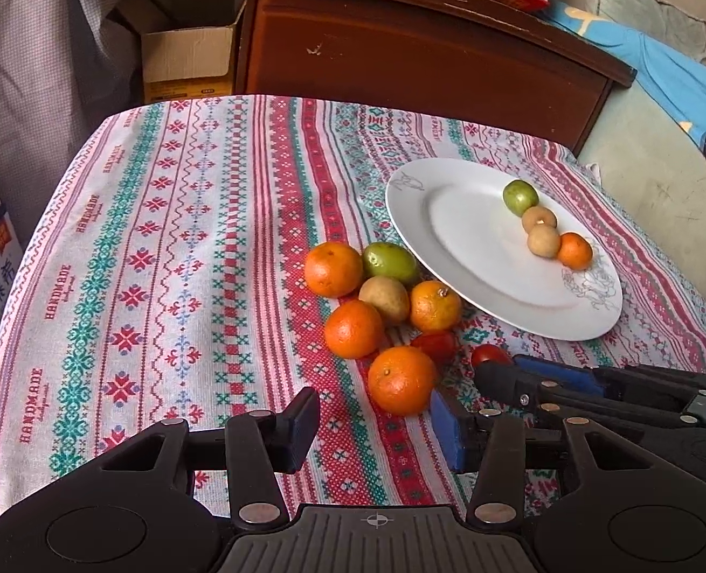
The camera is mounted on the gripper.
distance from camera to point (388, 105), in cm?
Roughly 40.8 centimeters
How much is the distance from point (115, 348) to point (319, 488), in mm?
Roughly 120 millimeters
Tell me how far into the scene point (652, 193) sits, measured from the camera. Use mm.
Roughly 378 millimeters
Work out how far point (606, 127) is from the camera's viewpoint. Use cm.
Roughly 44.1 centimeters
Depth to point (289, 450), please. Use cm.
Roughly 9.9 centimeters
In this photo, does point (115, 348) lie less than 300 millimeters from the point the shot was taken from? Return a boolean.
True
